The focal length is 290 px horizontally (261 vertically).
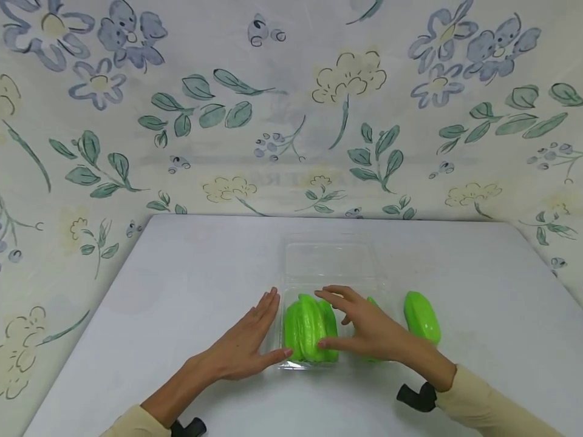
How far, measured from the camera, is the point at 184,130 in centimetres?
59.9

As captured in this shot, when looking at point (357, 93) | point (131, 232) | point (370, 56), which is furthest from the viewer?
point (131, 232)

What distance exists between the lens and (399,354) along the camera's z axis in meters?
0.376

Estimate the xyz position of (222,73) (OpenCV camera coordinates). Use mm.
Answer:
(-120, -283, 512)

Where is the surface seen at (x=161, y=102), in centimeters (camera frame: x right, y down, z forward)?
(-24.5, -24.3, 55.6)

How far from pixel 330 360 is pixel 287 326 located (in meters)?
0.095

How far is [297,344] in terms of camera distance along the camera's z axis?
0.473m

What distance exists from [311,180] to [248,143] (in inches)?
6.86

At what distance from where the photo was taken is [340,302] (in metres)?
0.445

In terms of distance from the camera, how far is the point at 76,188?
0.538 meters

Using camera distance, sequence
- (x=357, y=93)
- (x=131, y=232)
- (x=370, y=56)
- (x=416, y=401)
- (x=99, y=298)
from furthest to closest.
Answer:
(x=131, y=232)
(x=99, y=298)
(x=357, y=93)
(x=370, y=56)
(x=416, y=401)

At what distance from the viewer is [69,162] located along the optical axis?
52.0 cm

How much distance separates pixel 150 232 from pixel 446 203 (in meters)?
0.767

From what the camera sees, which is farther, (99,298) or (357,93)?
(99,298)

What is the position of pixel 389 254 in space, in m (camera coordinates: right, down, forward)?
(0.236, 0.096, 0.686)

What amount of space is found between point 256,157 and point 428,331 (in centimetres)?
51.1

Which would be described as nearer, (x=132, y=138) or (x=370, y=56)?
(x=370, y=56)

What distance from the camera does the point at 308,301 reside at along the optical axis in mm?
500

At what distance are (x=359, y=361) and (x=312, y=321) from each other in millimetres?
124

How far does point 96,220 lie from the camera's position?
0.598 m

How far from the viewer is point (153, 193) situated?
728 millimetres

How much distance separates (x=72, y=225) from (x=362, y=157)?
585mm

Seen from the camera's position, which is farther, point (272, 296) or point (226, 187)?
point (226, 187)
